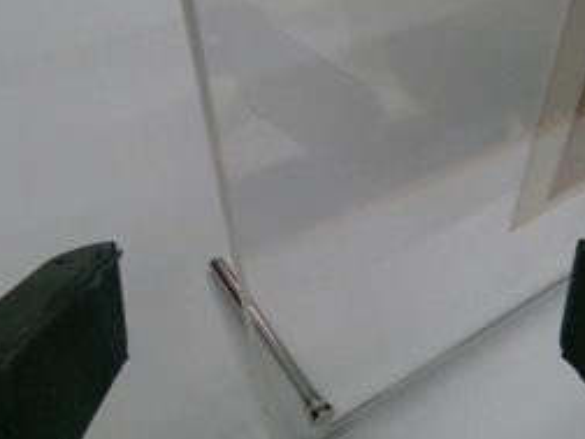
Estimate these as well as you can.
Query: I need the depth offset of the surface at (367, 256) relative to the surface at (351, 400), please. (in millimetres) Tell me briefly.
Result: 35 mm.
Query: I want to know how far the surface at (138, 314) is from the camera. (in millimetres) Answer in a sentence.
Result: The depth is 169 mm.
Query: Locate the thin metal pin and estimate the distance from the camera (millimetres).
Result: (270, 342), 165 mm
